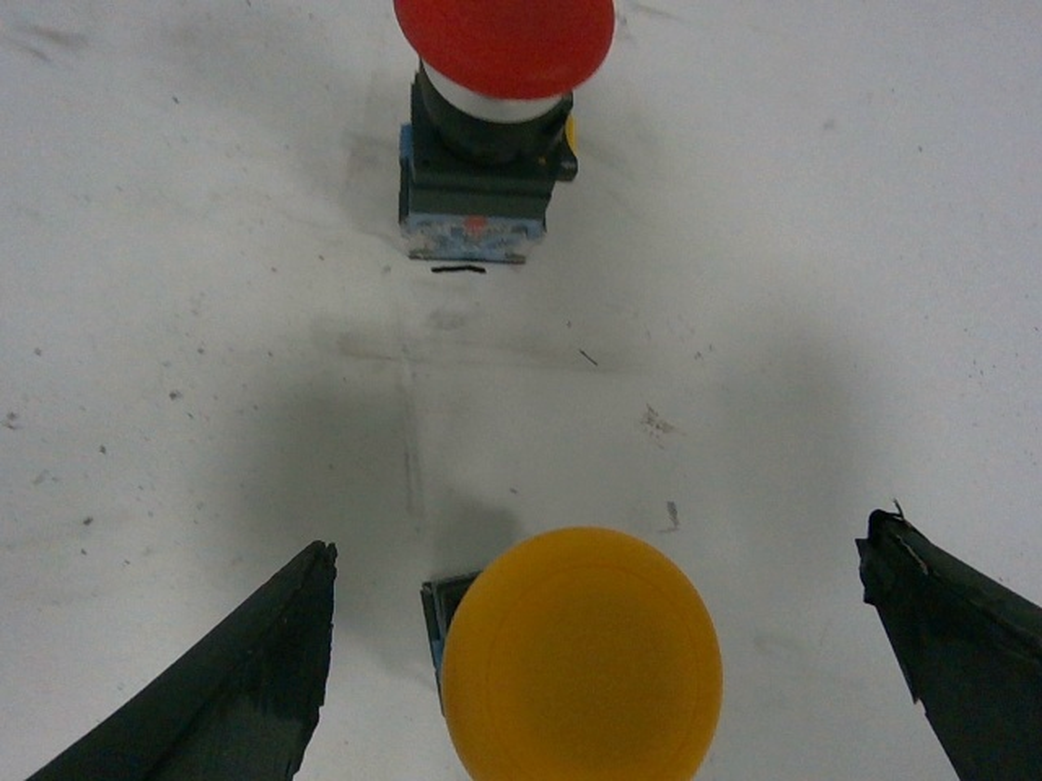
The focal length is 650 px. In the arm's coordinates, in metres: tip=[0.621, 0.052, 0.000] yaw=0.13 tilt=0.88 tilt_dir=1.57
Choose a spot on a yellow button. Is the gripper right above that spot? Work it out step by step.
Yellow button: at (582, 656)
Spot straight below the gripper: (573, 543)
Offset right in the picture ≈ -0.001 m
Offset up in the picture ≈ -0.016 m
Picture right, in the arm's axes = (cos(yaw), sin(yaw)) = (cos(0.13), sin(0.13)) = (0.992, 0.130)
Picture up, in the arm's axes = (-sin(yaw), cos(yaw)) = (-0.130, 0.992)
Move = offset right · picture right + offset up · picture up = -0.001 · (0.992, 0.130) + (-0.016) · (-0.130, 0.992) = (0.001, -0.016) m
Target = tip + move = (0.621, 0.052) + (0.001, -0.016) = (0.622, 0.036) m
Distance to move = √(0.001² + (-0.016)²) = 0.016 m
Lined up (within 0.02 m)? 0.016 < 0.02, so yes
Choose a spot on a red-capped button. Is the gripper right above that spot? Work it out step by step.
Red-capped button: at (495, 116)
Spot straight below the gripper: (573, 543)
Offset right in the picture ≈ -0.015 m
Offset up in the picture ≈ 0.082 m
Picture right, in the arm's axes = (cos(yaw), sin(yaw)) = (cos(0.13), sin(0.13)) = (0.992, 0.130)
Picture up, in the arm's axes = (-sin(yaw), cos(yaw)) = (-0.130, 0.992)
Move = offset right · picture right + offset up · picture up = -0.015 · (0.992, 0.130) + 0.082 · (-0.130, 0.992) = (-0.026, 0.079) m
Target = tip + move = (0.621, 0.052) + (-0.026, 0.079) = (0.595, 0.131) m
Distance to move = √((-0.026)² + 0.079²) = 0.083 m
Lined up (within 0.02 m)? 0.083 ≥ 0.02, so no
